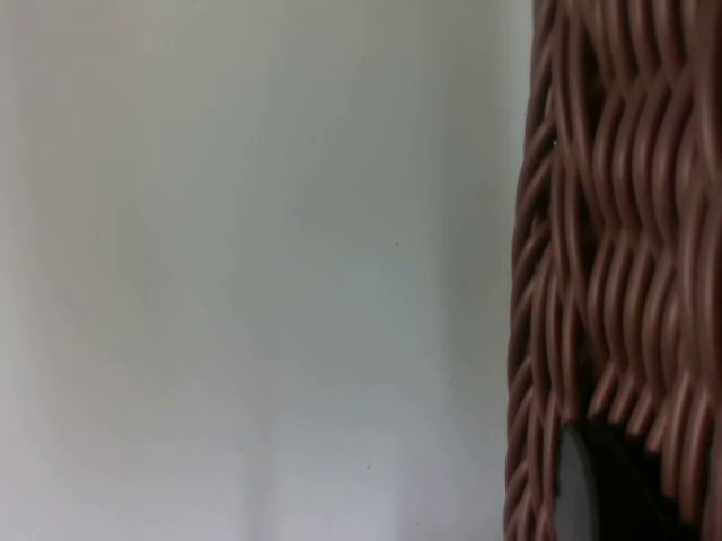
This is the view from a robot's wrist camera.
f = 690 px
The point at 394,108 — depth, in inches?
13 in
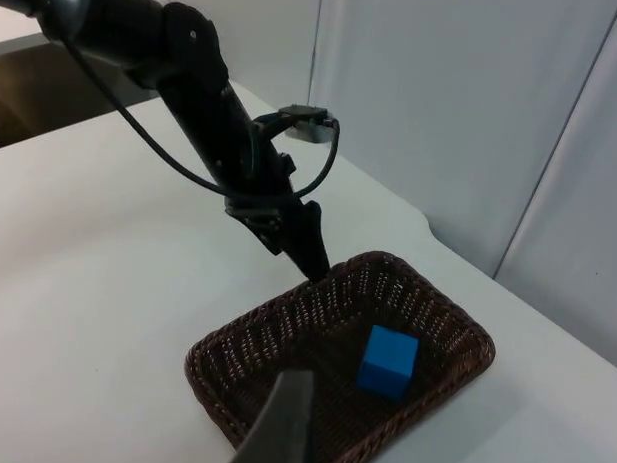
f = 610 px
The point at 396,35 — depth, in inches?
32 in
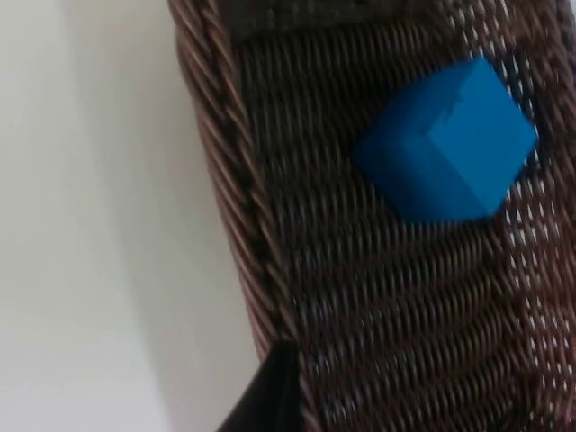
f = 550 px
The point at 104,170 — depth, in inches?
9 in
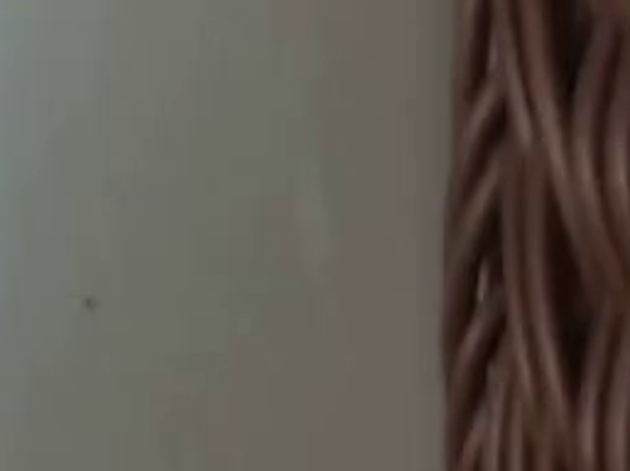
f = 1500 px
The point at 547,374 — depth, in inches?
5 in
